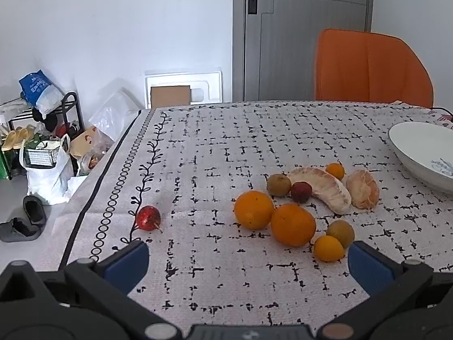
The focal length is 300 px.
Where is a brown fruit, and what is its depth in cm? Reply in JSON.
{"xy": [278, 185], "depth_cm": 34.2}
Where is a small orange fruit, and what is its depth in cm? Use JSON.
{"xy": [254, 207], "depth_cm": 28.8}
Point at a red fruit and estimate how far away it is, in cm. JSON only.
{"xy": [148, 218], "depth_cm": 28.5}
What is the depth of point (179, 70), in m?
1.744
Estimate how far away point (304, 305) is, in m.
0.222
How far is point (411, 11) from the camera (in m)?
1.280
